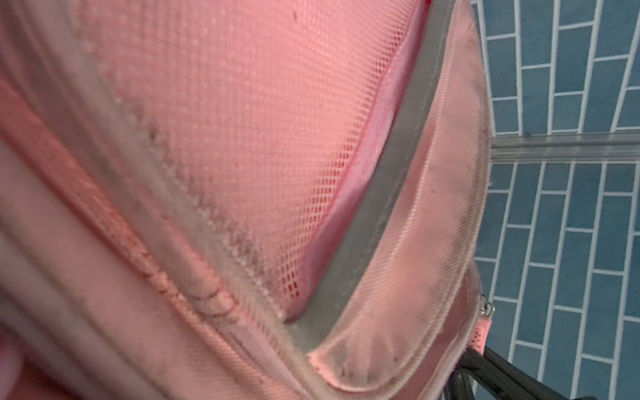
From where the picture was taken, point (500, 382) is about 20.8 cm away.
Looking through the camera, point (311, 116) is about 9.9 cm away.
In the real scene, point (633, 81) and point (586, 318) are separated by 31.7 cm, point to point.
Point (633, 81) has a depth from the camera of 68.6 cm.
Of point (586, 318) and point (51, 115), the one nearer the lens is point (51, 115).
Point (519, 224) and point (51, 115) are 83.3 cm apart.
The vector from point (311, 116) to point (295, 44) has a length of 1.5 cm.
